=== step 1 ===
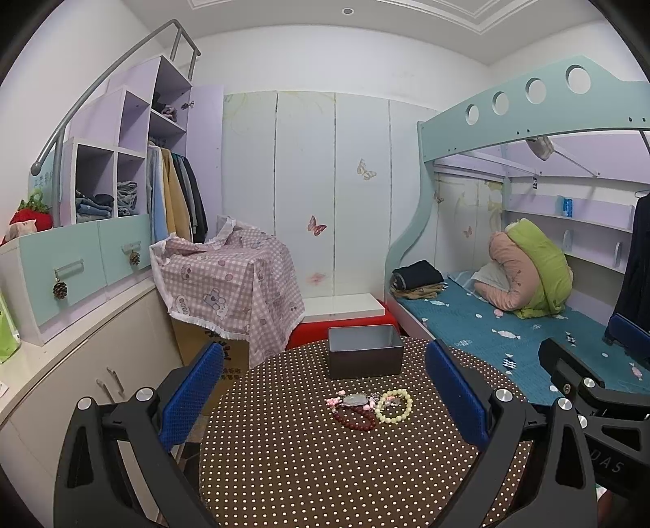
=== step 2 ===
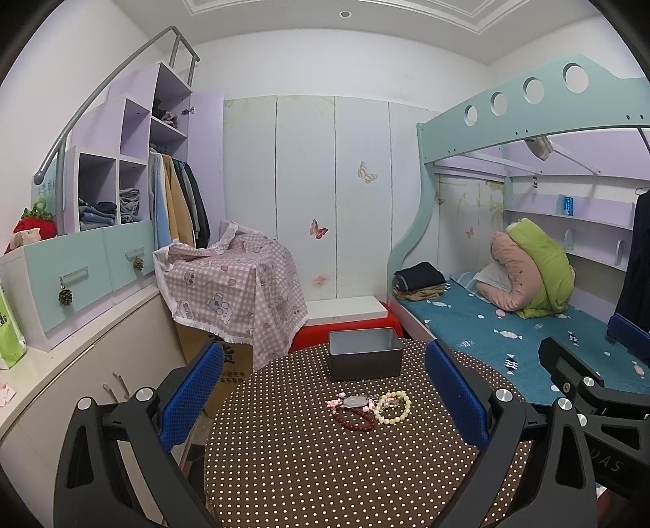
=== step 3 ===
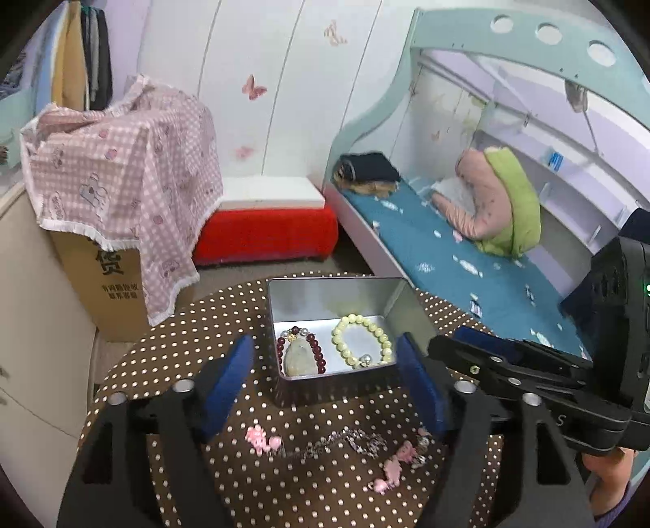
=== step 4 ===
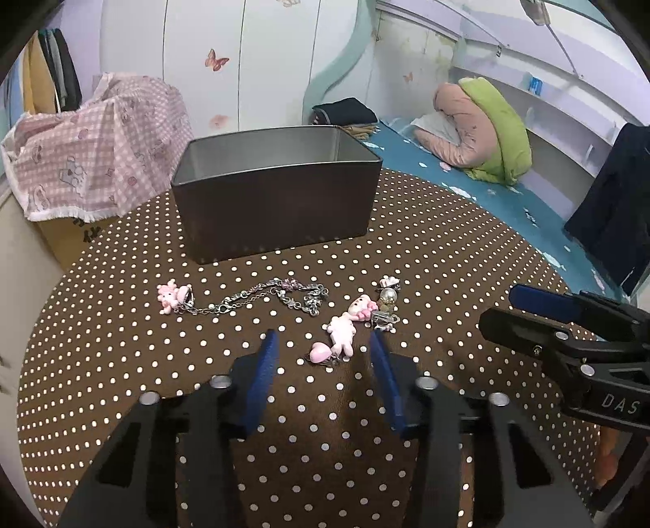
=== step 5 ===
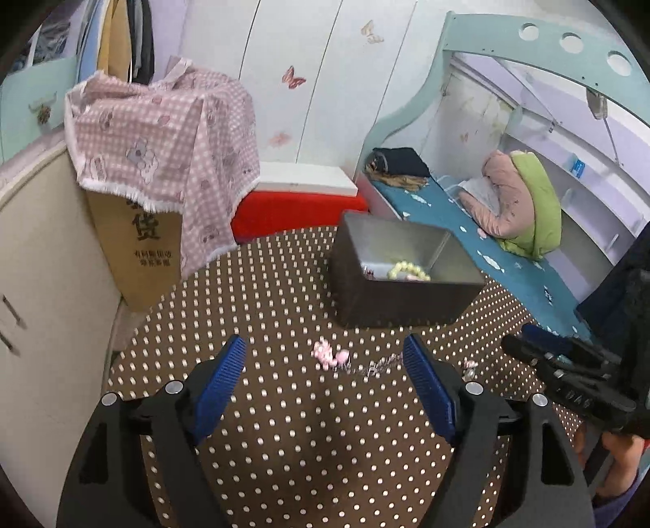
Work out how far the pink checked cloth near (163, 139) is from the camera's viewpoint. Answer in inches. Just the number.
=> 18.0
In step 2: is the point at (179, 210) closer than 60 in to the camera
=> yes
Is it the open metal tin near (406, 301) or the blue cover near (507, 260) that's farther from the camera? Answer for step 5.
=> blue cover
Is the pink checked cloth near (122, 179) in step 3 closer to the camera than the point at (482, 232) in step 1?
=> yes
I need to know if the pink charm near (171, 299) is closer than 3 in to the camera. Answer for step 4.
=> no
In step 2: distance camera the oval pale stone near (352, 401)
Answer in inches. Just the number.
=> 15.7
